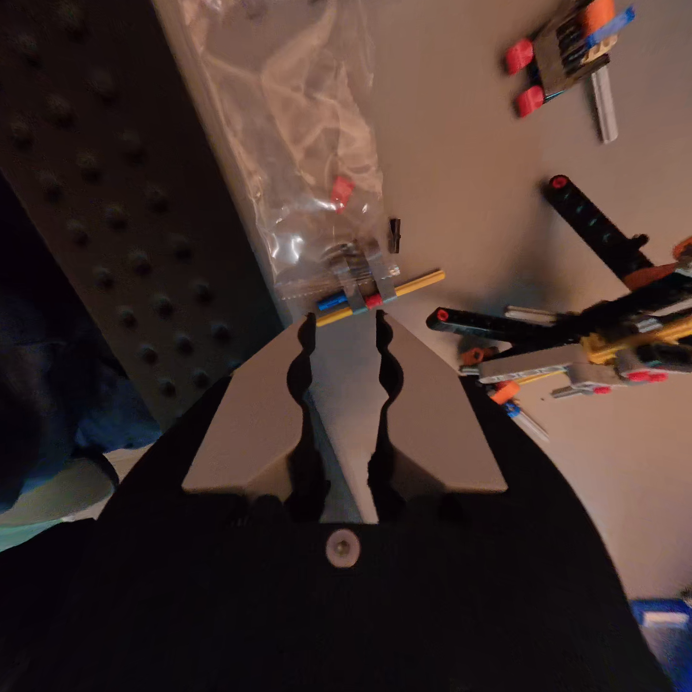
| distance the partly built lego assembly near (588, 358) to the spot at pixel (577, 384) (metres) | 0.011 |
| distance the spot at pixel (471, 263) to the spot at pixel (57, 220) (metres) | 0.203 |
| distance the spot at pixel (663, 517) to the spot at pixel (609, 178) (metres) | 0.210 |
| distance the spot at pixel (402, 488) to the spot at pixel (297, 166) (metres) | 0.140 |
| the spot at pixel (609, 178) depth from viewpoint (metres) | 0.130 |
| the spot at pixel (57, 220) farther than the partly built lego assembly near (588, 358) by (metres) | 0.031 |
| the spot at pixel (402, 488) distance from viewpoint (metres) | 0.073 |
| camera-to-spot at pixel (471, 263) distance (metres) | 0.148 |
